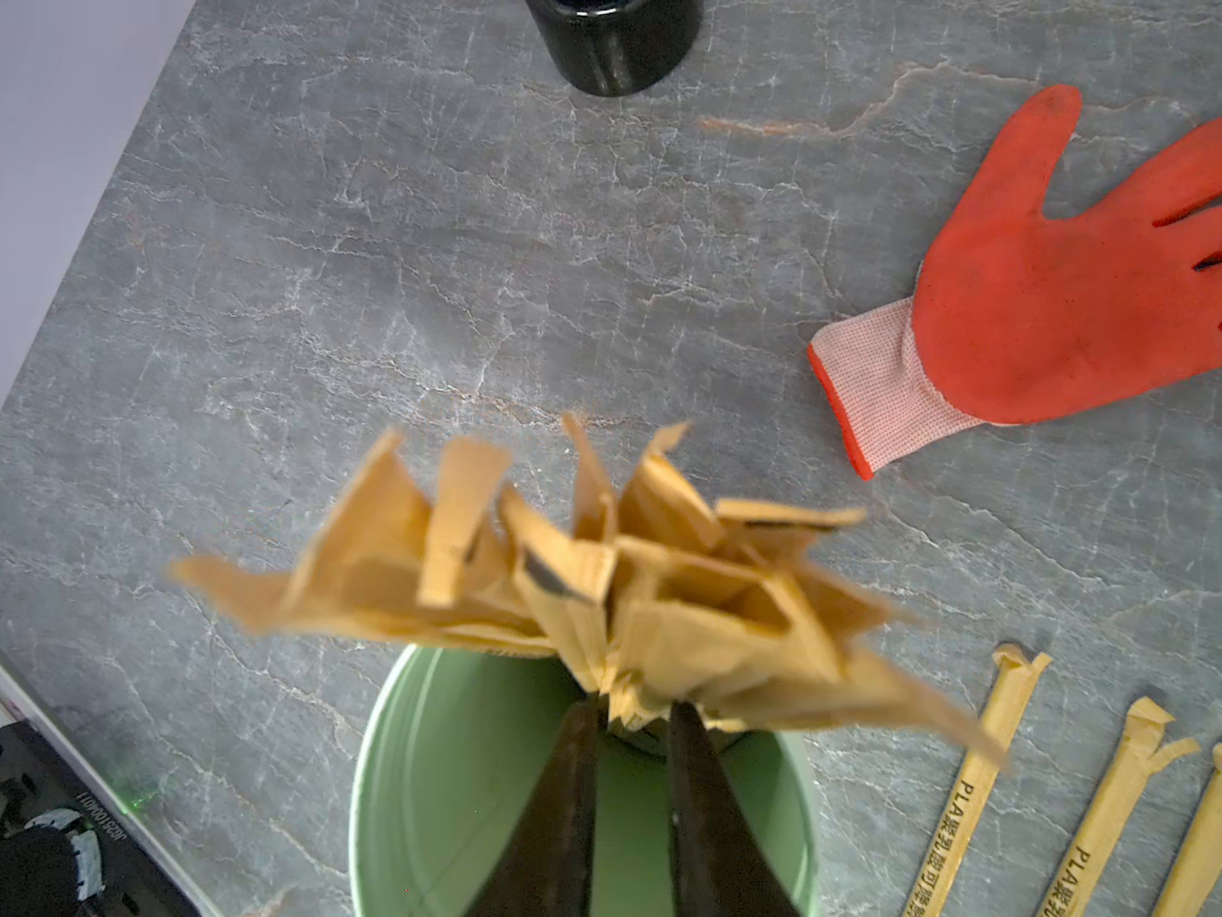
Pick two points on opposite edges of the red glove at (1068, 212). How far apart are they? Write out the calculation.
True size ~ 13.2 cm
Endpoints: (1033, 97), (1126, 396)
Size in the image = sqrt((1126 - 1033)**2 + (396 - 97)**2) = 313 px
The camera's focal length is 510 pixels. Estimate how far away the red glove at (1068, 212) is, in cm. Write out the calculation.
Distance = focal length * true size / size in the image = 510 * 13.2 / 313 = 21.5 cm
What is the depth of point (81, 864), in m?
0.312
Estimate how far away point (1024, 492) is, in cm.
22.8
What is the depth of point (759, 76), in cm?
27.2
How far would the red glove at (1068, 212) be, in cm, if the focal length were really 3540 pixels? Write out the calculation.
Distance = focal length * true size / size in the image = 3540 * 13.2 / 313 = 149.3 cm
